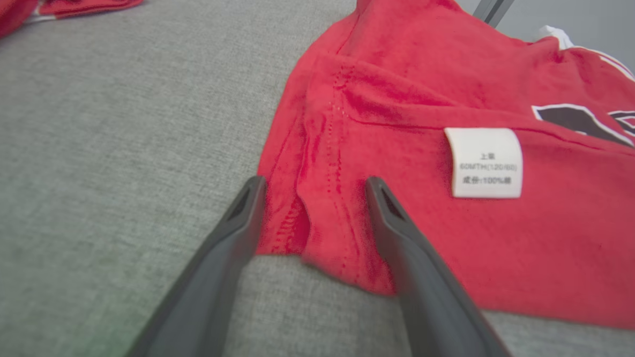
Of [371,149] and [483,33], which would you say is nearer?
[371,149]

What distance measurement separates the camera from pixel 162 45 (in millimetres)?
137

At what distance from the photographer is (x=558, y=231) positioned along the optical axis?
98 mm

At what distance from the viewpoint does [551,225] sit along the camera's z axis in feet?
0.325

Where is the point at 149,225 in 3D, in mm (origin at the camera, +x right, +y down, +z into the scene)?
(-54, 15, 85)

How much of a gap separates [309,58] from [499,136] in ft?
0.328

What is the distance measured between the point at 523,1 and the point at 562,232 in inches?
23.81

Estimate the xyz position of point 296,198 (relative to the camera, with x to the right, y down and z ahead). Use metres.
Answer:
(-0.008, 0.007, 0.097)

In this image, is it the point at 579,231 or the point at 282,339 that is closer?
the point at 282,339

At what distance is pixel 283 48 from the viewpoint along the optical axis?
153 mm

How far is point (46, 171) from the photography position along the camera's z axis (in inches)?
3.49

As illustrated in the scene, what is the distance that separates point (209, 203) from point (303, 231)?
0.110ft

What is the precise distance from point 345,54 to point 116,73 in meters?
0.114

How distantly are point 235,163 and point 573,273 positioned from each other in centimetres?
13.3

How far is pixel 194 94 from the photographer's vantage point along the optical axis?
0.391 ft

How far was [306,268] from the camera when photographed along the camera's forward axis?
8.6 centimetres

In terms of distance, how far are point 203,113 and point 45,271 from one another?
74 mm

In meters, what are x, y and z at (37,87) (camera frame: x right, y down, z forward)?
(-0.122, -0.039, 0.108)

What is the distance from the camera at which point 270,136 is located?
0.364ft

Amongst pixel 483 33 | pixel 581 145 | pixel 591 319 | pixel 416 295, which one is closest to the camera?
pixel 416 295

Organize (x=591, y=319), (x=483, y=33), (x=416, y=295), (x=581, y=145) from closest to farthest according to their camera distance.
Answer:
(x=416, y=295) < (x=591, y=319) < (x=581, y=145) < (x=483, y=33)

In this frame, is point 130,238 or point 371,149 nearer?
point 130,238

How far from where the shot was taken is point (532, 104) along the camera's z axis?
138 millimetres
